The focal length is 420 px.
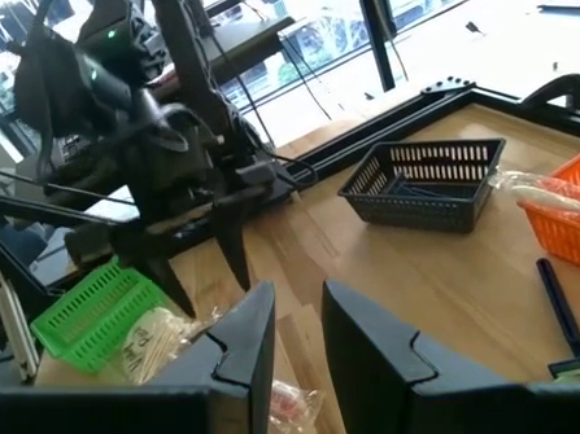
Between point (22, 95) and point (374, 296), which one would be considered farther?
point (374, 296)

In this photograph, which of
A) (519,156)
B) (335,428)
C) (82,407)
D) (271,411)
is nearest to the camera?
(82,407)

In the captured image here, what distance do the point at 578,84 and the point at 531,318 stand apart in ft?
1.152

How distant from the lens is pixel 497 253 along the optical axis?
1.351ft

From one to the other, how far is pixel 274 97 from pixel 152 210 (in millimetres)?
3310

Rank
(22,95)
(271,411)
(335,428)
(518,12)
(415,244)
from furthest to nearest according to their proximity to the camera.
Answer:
(518,12) > (415,244) > (271,411) > (335,428) > (22,95)

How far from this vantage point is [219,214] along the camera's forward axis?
0.359m

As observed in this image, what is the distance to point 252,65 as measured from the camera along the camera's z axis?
1.025 metres

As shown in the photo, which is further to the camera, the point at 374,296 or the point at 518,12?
the point at 518,12

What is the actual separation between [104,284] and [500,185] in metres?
0.503

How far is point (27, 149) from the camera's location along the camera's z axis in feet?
10.602

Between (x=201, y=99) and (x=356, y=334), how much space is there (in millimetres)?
520

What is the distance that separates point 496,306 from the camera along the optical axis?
368mm

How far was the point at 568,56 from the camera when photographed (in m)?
2.450

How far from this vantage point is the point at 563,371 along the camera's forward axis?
29.6 centimetres

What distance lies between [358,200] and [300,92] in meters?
3.188

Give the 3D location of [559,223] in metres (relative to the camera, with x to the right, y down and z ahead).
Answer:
(0.220, 0.005, 0.355)

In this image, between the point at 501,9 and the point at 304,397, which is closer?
the point at 304,397

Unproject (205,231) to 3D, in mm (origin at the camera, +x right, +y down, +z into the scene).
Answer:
(-128, 22, 628)

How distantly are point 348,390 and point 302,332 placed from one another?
34.7 cm

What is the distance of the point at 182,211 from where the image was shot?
0.348 m

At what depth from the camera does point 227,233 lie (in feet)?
1.169

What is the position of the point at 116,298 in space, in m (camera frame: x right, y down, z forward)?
(-0.245, 0.115, 0.574)
